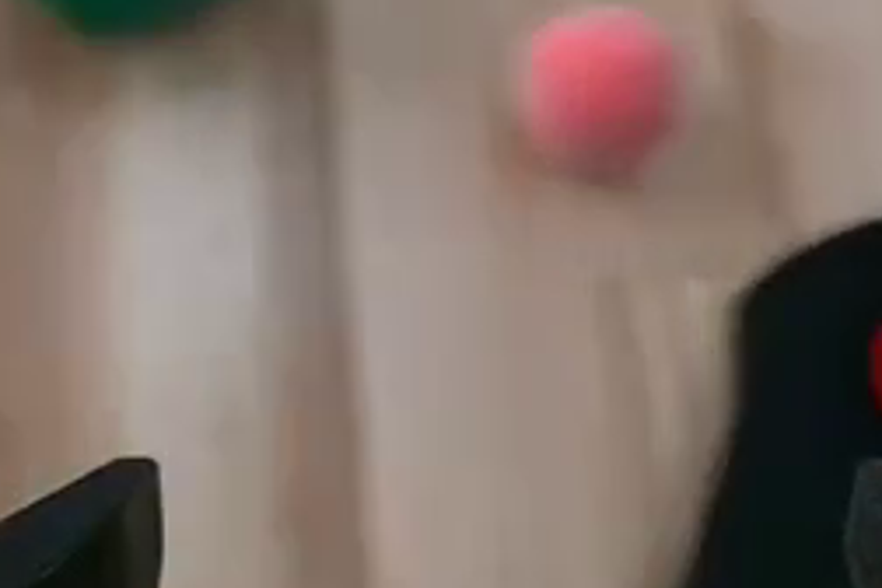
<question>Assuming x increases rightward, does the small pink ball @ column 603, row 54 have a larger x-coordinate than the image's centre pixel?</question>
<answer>yes</answer>
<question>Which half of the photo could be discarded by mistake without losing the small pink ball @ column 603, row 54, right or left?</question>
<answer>left</answer>
